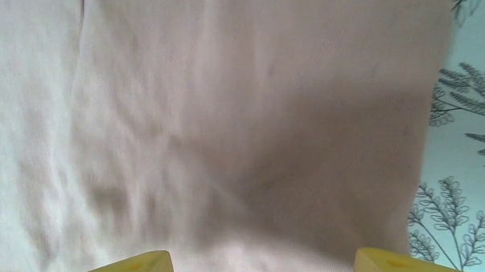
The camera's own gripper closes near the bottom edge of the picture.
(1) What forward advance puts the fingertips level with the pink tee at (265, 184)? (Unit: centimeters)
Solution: About 4cm
